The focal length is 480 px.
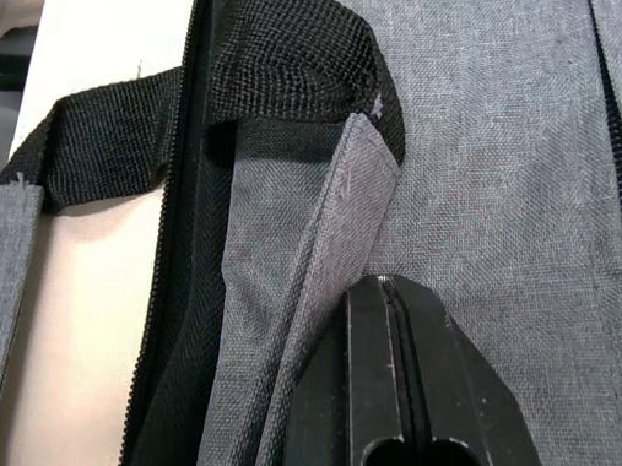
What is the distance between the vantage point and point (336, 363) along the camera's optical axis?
0.068 metres

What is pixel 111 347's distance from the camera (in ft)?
0.382

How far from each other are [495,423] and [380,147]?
58 millimetres

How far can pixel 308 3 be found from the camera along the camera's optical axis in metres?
0.109

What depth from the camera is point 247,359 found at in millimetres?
92

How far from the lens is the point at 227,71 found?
107 mm

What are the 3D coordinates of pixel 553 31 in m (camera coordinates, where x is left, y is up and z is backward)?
(-0.056, 0.046, -0.108)

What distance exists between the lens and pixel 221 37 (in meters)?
0.112

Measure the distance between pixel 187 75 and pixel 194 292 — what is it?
2.31 inches

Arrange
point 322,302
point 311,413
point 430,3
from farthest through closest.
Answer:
point 430,3 > point 322,302 > point 311,413

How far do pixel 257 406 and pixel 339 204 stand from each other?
0.038 metres

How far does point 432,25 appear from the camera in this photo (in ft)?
0.377

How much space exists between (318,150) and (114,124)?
0.199ft

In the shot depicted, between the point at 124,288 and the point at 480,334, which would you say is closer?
the point at 480,334

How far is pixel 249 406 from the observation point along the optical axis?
81 millimetres

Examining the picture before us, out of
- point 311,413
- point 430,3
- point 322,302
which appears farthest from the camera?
point 430,3

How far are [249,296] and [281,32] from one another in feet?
0.188

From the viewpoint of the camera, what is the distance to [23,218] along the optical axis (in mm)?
127

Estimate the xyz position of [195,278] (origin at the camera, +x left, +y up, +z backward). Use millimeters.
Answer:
(25, -10, -107)

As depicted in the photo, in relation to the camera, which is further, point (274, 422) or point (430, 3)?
point (430, 3)

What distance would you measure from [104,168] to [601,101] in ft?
0.396

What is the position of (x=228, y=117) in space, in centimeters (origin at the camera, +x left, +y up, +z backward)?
(1.8, 2.5, -10.6)

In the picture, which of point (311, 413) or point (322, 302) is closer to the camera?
point (311, 413)
